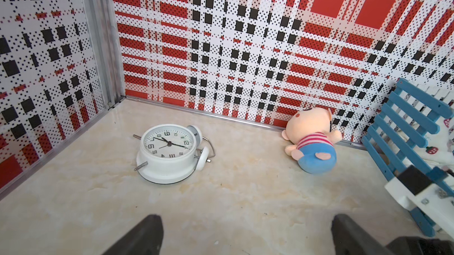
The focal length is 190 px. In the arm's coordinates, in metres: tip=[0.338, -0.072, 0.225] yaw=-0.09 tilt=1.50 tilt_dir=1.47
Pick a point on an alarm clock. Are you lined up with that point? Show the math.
Alarm clock: at (168, 160)
Where the gripper would land if lowered straight down: below the image
Offset right in the image ≈ -0.100 m
Offset up in the image ≈ 0.192 m
Image right, in the arm's axes = (cos(yaw), sin(yaw)) = (cos(-0.09), sin(-0.09)) = (0.996, -0.090)
Image up, in the arm's axes = (-sin(yaw), cos(yaw)) = (0.090, 0.996)
Move = offset right * image right + offset up * image up = -0.100 * (0.996, -0.090) + 0.192 * (0.090, 0.996) = (-0.082, 0.200) m
Target = tip + move = (0.338, -0.072) + (-0.082, 0.200) = (0.256, 0.128) m
Distance to move = sqrt((-0.082)^2 + 0.200^2) = 0.216 m
Lined up (within 0.02 m)? 0.216 >= 0.02, so no
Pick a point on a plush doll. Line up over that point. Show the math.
Plush doll: at (308, 131)
Where the gripper would land if lowered straight down: below the image
Offset right in the image ≈ 0.186 m
Offset up in the image ≈ 0.322 m
Image right, in the arm's axes = (cos(yaw), sin(yaw)) = (cos(-0.09), sin(-0.09)) = (0.996, -0.090)
Image up, in the arm's axes = (-sin(yaw), cos(yaw)) = (0.090, 0.996)
Move = offset right * image right + offset up * image up = 0.186 * (0.996, -0.090) + 0.322 * (0.090, 0.996) = (0.214, 0.304) m
Target = tip + move = (0.338, -0.072) + (0.214, 0.304) = (0.552, 0.232) m
Distance to move = sqrt(0.214^2 + 0.304^2) = 0.372 m
Lined up before the move (within 0.02 m)? 0.372 >= 0.02, so no
